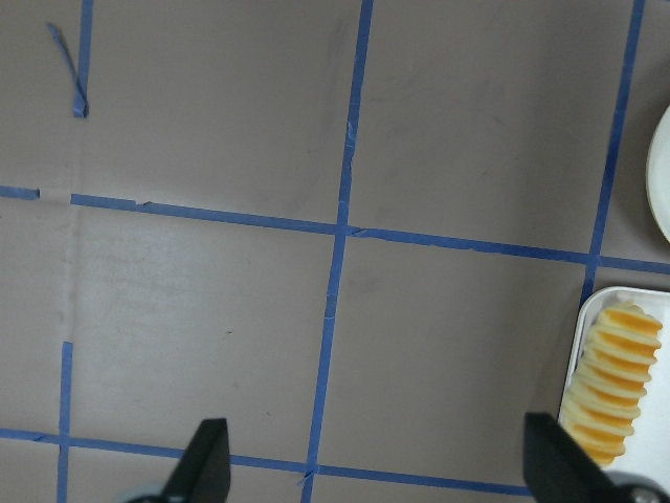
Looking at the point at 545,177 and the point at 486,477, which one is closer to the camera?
the point at 545,177

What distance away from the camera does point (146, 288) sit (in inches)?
17.93

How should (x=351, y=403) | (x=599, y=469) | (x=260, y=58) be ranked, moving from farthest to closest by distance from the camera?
(x=351, y=403)
(x=260, y=58)
(x=599, y=469)

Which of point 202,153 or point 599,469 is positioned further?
point 202,153

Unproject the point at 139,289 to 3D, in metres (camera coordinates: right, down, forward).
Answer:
(-0.190, 0.039, 0.455)

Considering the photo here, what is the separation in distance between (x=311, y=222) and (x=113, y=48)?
23.2cm

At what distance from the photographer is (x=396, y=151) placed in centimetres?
43.9

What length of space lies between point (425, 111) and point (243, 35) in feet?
0.571

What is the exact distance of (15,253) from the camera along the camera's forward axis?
17.72 inches

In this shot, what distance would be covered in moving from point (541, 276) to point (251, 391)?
298mm

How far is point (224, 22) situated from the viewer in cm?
42.3

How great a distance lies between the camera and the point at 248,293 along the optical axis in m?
0.456

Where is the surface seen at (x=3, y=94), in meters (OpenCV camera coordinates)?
(-0.303, -0.138, 0.431)

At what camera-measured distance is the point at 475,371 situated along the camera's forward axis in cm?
46.8

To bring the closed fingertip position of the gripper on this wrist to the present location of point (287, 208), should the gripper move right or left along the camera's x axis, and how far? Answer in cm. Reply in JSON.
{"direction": "left", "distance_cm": 6.1}

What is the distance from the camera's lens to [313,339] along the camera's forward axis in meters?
0.463

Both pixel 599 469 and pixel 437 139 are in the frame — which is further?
pixel 437 139

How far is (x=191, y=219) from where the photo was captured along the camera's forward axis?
1.465 ft

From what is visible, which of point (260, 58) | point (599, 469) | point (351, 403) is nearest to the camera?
point (599, 469)

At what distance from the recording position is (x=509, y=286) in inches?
17.97

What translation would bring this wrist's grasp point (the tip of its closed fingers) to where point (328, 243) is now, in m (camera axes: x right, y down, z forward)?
(-0.023, -0.064, 0.291)

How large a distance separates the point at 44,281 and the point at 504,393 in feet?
1.482

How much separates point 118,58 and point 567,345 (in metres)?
0.491

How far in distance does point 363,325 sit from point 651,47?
0.359 meters

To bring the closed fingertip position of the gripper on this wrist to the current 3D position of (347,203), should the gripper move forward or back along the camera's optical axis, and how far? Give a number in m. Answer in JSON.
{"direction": "forward", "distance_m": 0.286}

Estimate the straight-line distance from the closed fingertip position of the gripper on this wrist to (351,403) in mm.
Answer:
325

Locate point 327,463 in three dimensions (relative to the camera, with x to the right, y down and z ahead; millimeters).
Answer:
(-14, 214, 480)
